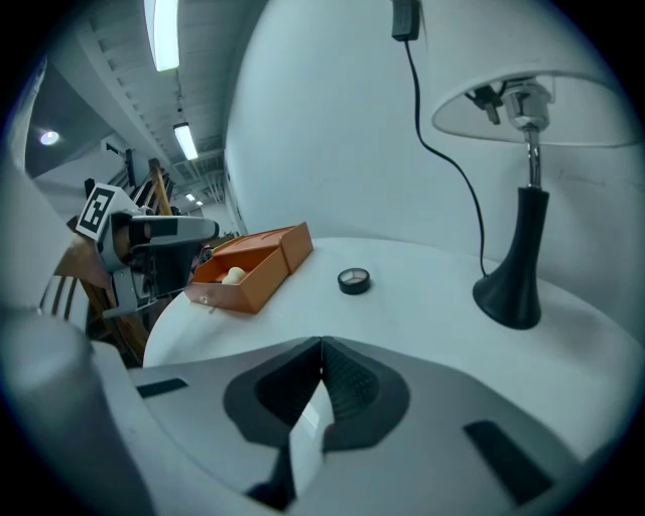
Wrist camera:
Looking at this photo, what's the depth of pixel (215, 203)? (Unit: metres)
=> Estimated at 3.659m.
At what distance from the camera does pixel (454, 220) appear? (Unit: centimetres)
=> Somewhere near 23.5cm.
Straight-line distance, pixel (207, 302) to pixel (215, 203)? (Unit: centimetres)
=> Roughly 476.7cm in a straight line.
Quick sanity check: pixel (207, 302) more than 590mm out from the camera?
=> No
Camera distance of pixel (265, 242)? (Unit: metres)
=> 0.339m from the camera.
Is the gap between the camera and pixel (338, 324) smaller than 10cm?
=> No
